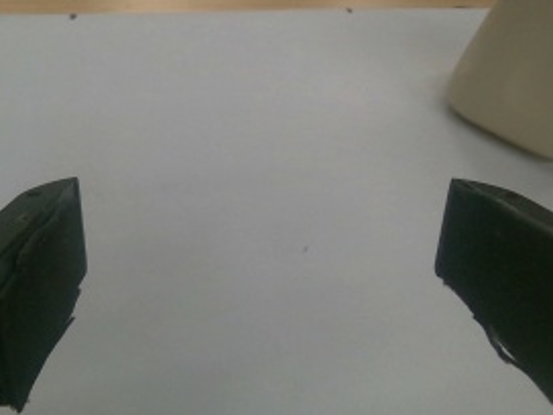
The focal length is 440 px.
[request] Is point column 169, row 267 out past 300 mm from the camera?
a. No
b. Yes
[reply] a
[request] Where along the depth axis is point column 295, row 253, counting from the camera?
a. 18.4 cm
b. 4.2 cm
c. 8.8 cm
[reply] a
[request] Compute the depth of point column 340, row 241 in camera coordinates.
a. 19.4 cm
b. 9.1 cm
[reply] a
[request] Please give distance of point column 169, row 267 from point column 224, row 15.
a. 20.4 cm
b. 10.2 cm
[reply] a
